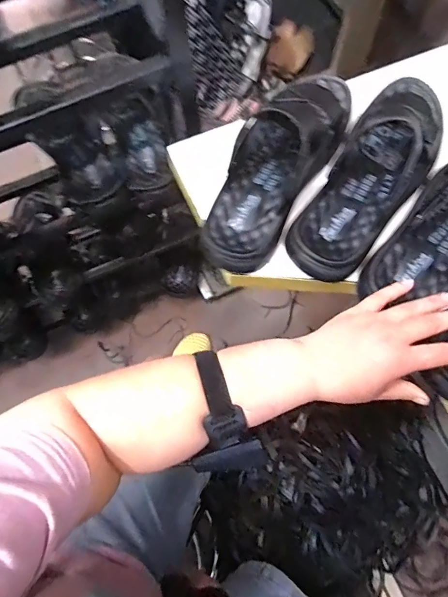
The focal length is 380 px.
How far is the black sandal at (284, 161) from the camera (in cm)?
43.7
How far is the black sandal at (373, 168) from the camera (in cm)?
43.3
